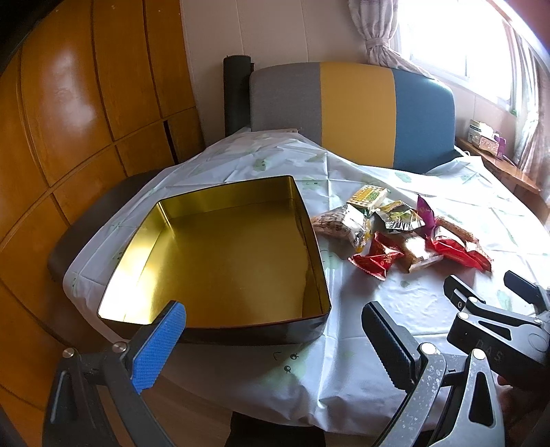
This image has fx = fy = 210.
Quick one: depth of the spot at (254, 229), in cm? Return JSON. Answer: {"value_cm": 35.1}
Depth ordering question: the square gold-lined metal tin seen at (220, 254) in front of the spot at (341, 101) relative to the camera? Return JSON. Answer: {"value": true}
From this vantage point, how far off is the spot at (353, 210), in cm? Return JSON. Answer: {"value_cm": 31.6}
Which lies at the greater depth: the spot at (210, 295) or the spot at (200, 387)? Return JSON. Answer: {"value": "spot at (210, 295)"}
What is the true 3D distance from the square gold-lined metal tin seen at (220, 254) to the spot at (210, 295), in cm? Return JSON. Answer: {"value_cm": 7.4}
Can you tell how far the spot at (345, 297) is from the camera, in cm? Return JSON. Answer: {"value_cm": 23.7}
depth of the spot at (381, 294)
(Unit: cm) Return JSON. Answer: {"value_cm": 22.9}
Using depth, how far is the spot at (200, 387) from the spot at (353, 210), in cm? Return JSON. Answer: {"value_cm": 32.5}
